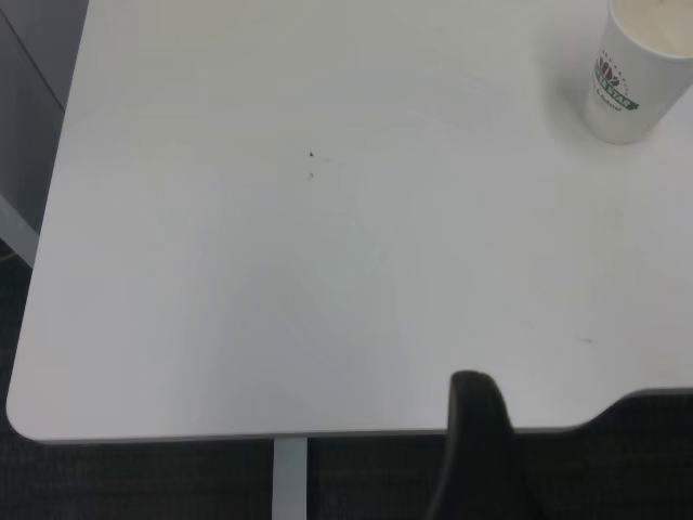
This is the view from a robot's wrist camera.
Determine whether the spot at (590, 275) is positioned at a distance of less than 100 centimeters from the camera.
=> yes
Work out how far the spot at (520, 246) is from the camera's viewpoint. [cm] Digits only.
=> 53.6
depth from camera for the spot at (518, 258)
[cm] Digits only.
=> 53.1
Would you say the spot at (657, 430) or the spot at (143, 287) is farther from the camera?
=> spot at (657, 430)
camera to the spot at (557, 352) distance pls
[cm] Digits only.
=> 49.6
What's the depth to the spot at (136, 382)? [cm] Digits only.
=> 49.2
Q: distance between the spot at (143, 287) and the spot at (657, 430)? [cm] Digits only.
=> 107.5
